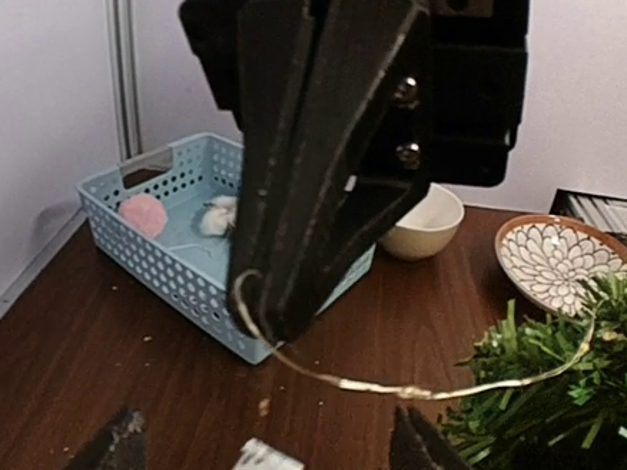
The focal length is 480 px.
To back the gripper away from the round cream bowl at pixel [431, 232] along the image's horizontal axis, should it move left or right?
Left.
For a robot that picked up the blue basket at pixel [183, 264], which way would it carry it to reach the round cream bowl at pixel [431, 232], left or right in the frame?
Right.
